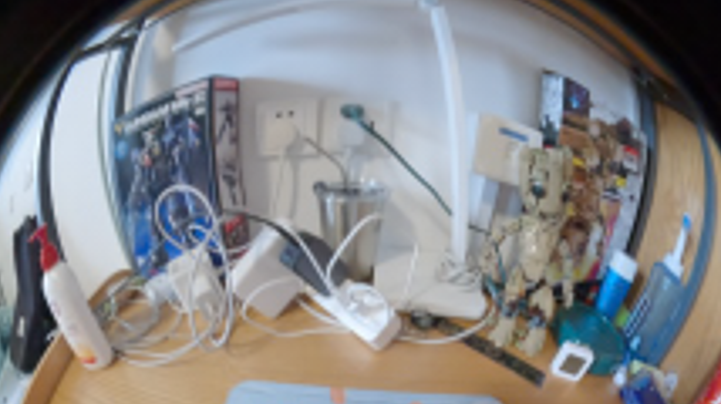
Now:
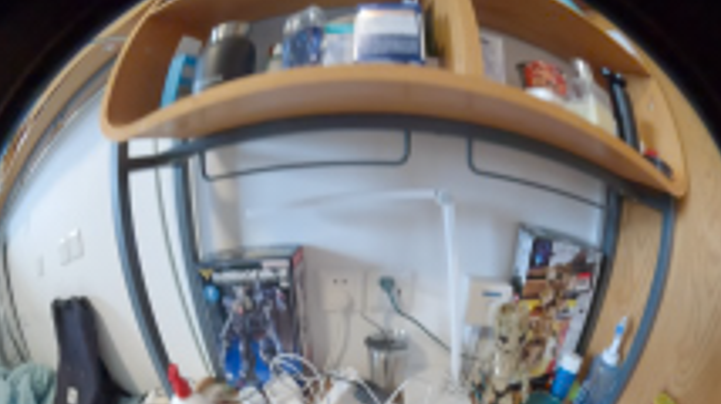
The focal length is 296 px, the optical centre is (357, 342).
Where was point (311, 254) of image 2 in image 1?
[250, 86]
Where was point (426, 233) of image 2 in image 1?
[411, 56]
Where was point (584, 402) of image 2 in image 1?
[638, 329]
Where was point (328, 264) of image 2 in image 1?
[270, 94]
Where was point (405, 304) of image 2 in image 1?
[382, 144]
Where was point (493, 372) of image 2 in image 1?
[521, 249]
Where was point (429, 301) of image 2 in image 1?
[419, 143]
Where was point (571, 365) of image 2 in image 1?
[624, 268]
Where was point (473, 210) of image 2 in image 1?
[477, 42]
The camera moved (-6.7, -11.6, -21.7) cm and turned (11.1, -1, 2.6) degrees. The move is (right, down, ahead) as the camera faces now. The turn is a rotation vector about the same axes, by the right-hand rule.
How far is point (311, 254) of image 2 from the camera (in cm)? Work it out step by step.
In image 1: (250, 86)
Lens distortion: too large to triangulate
Depth by eye ≈ 53.5 cm
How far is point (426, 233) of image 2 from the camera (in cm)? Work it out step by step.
In image 1: (411, 56)
Lens distortion: too large to triangulate
Depth by eye ≈ 50.5 cm
